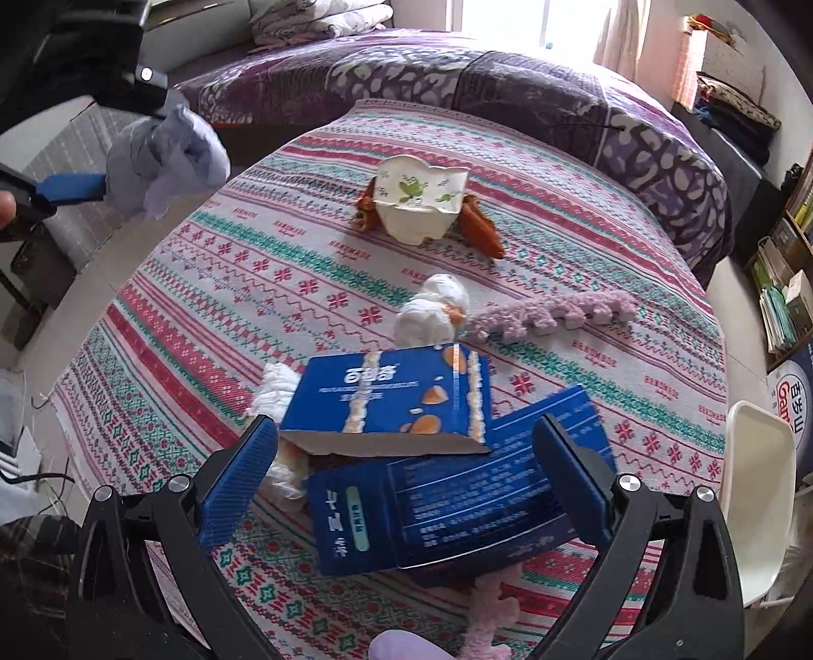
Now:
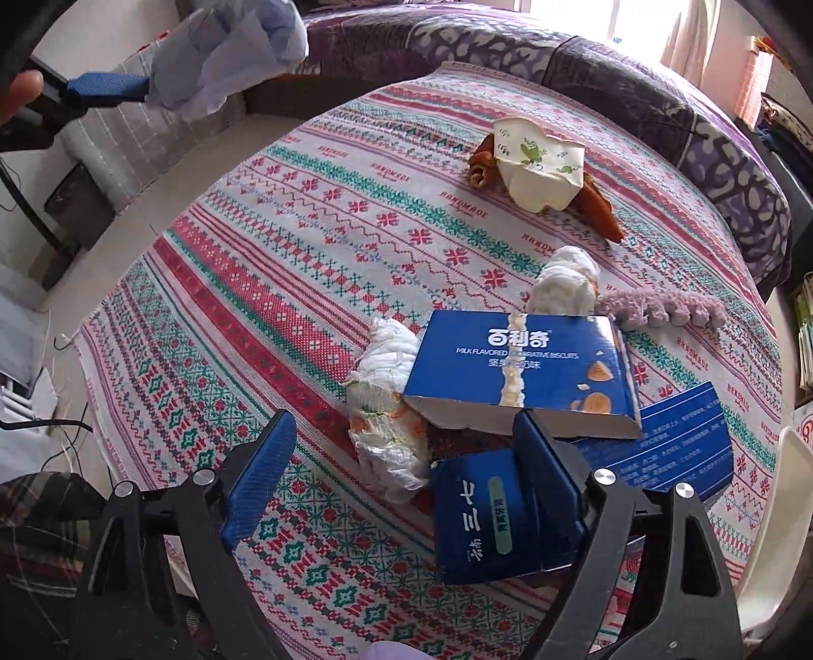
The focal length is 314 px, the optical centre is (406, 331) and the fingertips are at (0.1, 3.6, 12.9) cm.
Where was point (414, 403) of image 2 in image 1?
[287, 435]
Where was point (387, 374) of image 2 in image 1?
[268, 409]
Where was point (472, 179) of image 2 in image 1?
[357, 224]
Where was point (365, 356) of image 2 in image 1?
[256, 396]
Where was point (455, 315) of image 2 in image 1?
[322, 360]
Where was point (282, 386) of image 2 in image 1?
[206, 424]
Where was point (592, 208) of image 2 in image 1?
[472, 231]
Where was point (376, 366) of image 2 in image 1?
[260, 403]
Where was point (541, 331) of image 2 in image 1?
[390, 365]
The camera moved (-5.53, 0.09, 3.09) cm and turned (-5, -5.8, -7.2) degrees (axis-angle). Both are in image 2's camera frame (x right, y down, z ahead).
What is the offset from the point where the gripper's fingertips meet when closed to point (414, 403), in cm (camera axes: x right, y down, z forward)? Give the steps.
Same point in image 1: (287, 435)
Lens distortion: too large to triangulate
Depth by eye ≈ 12.7 cm
Right of the camera = (x − centre x) × depth / focal length = (414 − 406) × 12.7 / 314 = 0.3 cm
Down from the camera = (y − centre y) × depth / focal length = (403 − 331) × 12.7 / 314 = 2.9 cm
From the fingertips = (right, down, depth) − fingertips = (0.3, 2.9, 12.7) − (0.1, 3.6, 12.9) = (0.2, -0.7, -0.2) cm
Between the fingers? yes
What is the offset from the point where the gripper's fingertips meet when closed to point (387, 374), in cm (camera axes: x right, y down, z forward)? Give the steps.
Same point in image 1: (268, 409)
Lens distortion: too large to triangulate
Depth by eye ≈ 13.6 cm
Right of the camera = (x − centre x) × depth / focal length = (387 − 406) × 13.6 / 314 = -0.8 cm
Down from the camera = (y − centre y) × depth / focal length = (374 − 331) × 13.6 / 314 = 1.9 cm
From the fingertips = (right, down, depth) − fingertips = (-0.8, 1.9, 13.6) − (0.1, 3.6, 12.9) = (-0.9, -1.7, 0.7) cm
Between the fingers? maybe
